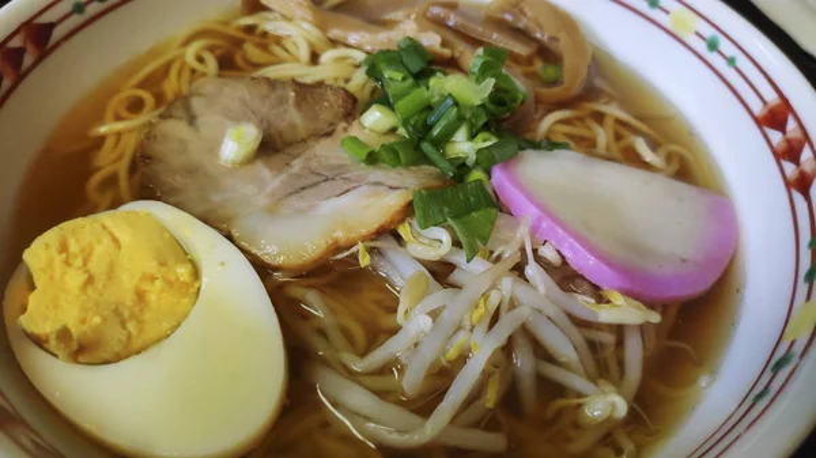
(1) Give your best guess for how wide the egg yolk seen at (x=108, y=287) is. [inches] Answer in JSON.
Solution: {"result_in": 1.3}
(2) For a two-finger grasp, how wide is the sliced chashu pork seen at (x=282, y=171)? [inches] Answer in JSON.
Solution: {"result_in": 1.5}
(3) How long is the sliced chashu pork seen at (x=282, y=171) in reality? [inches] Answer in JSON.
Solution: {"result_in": 2.6}
